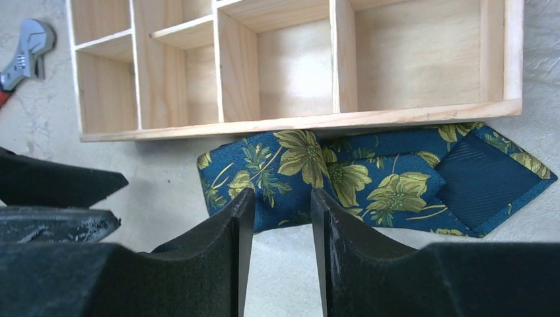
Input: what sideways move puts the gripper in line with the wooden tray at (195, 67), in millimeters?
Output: Left: 79 millimeters
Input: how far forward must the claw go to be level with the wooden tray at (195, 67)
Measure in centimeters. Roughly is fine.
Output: 14 centimeters
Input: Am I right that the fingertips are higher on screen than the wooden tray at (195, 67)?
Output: No
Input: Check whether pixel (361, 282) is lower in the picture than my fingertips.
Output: Yes
